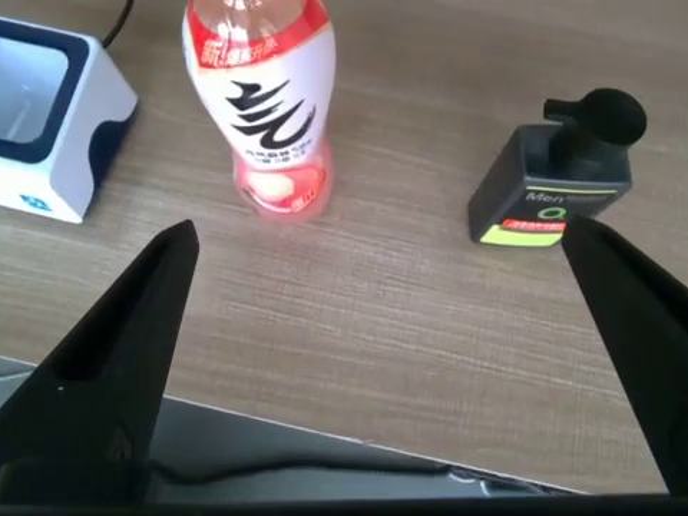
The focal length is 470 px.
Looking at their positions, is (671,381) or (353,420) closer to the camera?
(671,381)

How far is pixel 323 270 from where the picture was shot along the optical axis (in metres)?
0.36

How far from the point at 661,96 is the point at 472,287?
256 millimetres

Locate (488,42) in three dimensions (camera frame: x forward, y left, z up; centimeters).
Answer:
(43.8, -13.3, 20.0)

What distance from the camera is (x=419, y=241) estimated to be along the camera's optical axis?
370 mm

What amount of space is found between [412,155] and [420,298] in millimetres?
124

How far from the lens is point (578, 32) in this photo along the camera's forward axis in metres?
0.45

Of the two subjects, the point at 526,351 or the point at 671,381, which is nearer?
the point at 671,381

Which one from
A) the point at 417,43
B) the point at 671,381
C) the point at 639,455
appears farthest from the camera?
the point at 417,43

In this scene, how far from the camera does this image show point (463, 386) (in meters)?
0.33

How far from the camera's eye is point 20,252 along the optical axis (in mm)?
346

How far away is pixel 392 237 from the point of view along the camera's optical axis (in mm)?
370

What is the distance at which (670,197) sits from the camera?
383 mm

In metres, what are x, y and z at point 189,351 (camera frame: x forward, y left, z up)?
(0.331, 0.108, -0.066)

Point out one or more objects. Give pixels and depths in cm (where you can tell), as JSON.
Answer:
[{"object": "white barcode scanner", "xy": [13, 122], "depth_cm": 30.9}, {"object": "small black bottle", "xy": [555, 181], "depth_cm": 25.1}, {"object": "pink drink bottle", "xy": [265, 93]}]

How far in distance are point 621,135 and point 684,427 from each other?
17.6 centimetres

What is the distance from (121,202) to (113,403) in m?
0.32

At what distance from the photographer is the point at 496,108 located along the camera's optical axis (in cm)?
41.6
